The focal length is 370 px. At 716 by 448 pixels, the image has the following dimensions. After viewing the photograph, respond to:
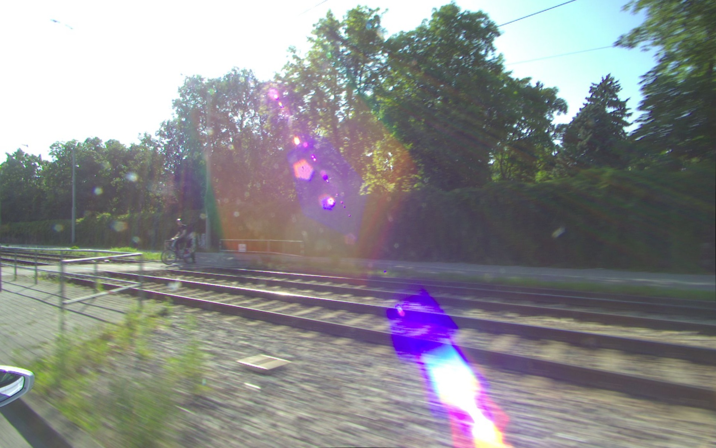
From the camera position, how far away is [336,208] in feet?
62.3

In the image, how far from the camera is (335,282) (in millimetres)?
11355

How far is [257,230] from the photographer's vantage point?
2270 centimetres

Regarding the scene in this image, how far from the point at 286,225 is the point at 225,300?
12.9m

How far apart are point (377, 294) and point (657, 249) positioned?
375 inches

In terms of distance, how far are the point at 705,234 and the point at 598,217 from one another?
8.97 feet

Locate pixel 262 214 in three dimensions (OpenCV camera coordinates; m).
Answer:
(-5.86, -0.95, 22.35)

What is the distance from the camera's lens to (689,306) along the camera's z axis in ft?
23.5

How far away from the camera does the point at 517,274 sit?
1144 cm

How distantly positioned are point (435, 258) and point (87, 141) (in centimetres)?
6220

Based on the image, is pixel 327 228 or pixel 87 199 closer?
pixel 327 228

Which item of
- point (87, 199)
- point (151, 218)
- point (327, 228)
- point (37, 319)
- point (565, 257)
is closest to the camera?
point (37, 319)

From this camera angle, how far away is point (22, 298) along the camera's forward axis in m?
8.05

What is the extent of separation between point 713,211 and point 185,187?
1163 inches

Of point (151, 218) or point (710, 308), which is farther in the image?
point (151, 218)

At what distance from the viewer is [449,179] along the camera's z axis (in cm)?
2085

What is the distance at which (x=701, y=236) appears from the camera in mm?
10992

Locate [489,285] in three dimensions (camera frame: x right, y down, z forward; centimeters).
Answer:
(341, 136, 958)

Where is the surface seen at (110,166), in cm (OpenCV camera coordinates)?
(-3284, -822, 4855)

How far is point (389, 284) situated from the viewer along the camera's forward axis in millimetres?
10220

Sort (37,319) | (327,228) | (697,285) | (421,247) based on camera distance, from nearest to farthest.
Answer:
(37,319), (697,285), (421,247), (327,228)

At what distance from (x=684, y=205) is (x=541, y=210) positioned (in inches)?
155

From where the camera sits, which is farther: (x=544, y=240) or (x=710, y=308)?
(x=544, y=240)
